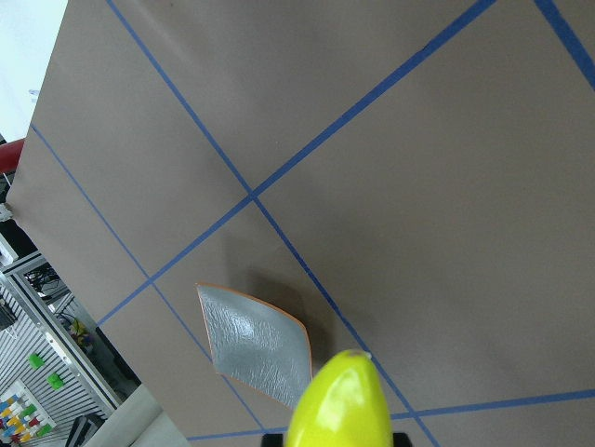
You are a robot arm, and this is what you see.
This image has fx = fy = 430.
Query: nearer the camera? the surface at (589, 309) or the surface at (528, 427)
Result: surface at (589, 309)
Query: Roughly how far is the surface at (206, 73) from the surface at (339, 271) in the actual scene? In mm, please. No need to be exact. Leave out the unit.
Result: 316
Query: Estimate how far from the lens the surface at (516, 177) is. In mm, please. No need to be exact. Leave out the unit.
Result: 406
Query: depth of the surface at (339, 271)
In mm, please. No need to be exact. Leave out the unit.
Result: 586
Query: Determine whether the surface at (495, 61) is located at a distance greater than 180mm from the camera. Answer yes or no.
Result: yes
